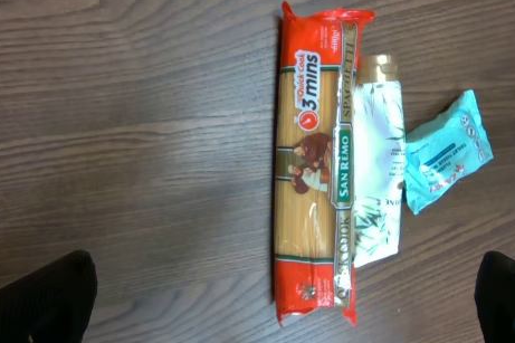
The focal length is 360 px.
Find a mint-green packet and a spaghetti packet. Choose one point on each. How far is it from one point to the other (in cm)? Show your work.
Mint-green packet: at (448, 142), depth: about 38.9 cm
Spaghetti packet: at (314, 277), depth: about 33.8 cm
Offset across the image: about 19.6 cm
Depth offset = 38.9 - 33.8 = 5.1 cm
Total distance = sqrt(offset across the image^2 + depth offset^2) = sqrt(19.6^2 + 5.1^2) = 20.3 cm
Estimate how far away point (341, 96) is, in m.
0.335
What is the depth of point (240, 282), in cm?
36.2
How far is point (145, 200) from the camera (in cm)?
34.1
